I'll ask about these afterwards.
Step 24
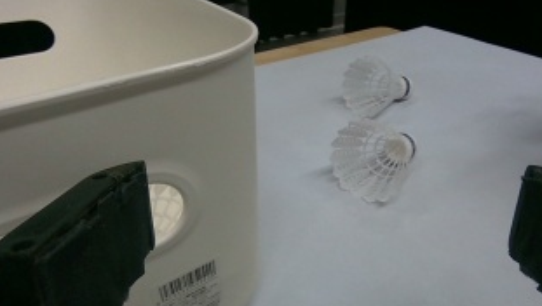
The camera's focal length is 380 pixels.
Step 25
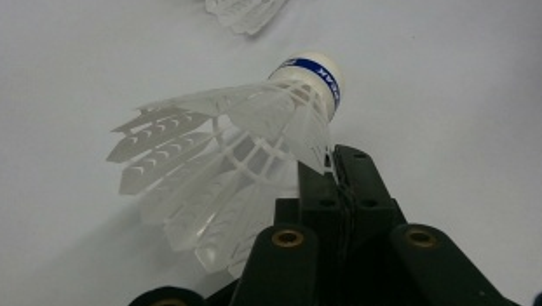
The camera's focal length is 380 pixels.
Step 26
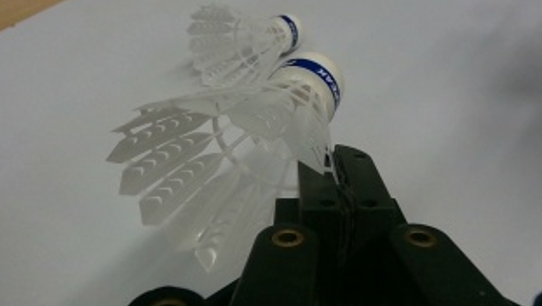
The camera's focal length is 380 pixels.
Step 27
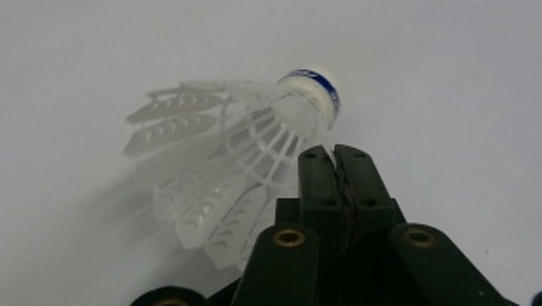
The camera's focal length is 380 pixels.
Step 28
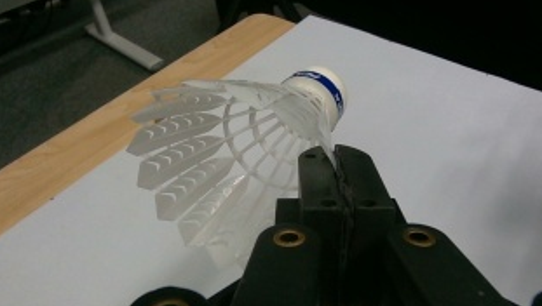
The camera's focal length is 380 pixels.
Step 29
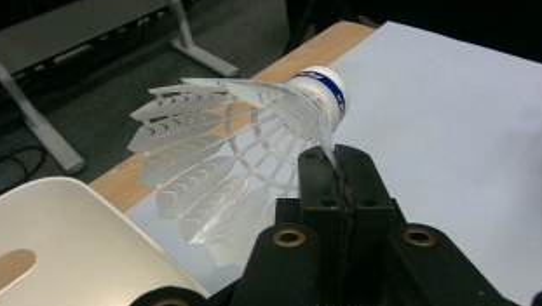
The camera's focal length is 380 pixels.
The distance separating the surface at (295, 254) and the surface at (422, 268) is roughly 0.9 inches.
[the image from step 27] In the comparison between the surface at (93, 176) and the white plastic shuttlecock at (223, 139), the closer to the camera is the white plastic shuttlecock at (223, 139).
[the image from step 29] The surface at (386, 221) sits 3.0 inches from the camera.
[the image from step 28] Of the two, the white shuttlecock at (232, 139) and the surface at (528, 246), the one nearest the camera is the white shuttlecock at (232, 139).
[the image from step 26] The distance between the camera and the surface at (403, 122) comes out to 9.6 inches.
